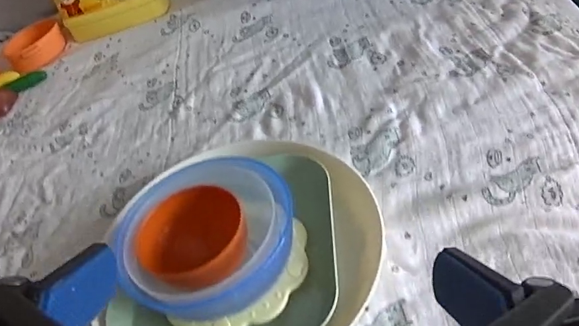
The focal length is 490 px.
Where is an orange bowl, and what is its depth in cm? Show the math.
Position in the image: (188, 232)
Edges: (137, 262), (244, 216)
Size in the image = √((244 − 137)² + (262 − 216)²) = 116 px
Real size ≈ 6.5 cm
Distance from the camera = focal length × real size ÷ size in the image = 490 × 6.5 ÷ 116 = 27.5 cm
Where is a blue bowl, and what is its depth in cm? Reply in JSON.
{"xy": [273, 205], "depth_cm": 25.7}
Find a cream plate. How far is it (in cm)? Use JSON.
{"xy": [363, 217], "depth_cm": 27.9}
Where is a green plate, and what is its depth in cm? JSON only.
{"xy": [320, 225], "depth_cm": 28.3}
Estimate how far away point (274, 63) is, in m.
0.460
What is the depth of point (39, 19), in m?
0.776
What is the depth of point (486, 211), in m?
0.272
